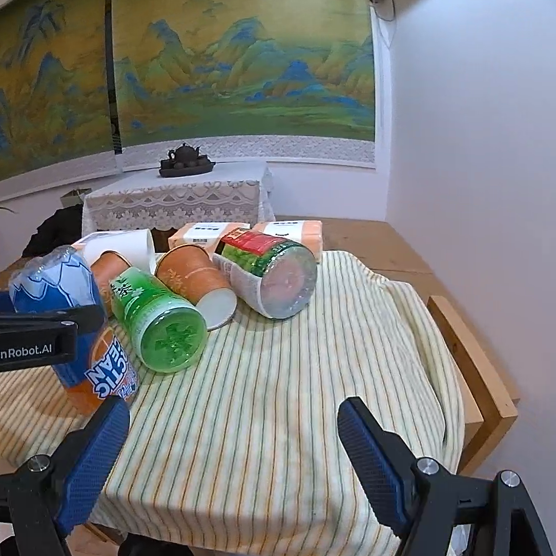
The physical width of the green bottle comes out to six centimetres.
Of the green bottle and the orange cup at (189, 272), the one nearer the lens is the green bottle.
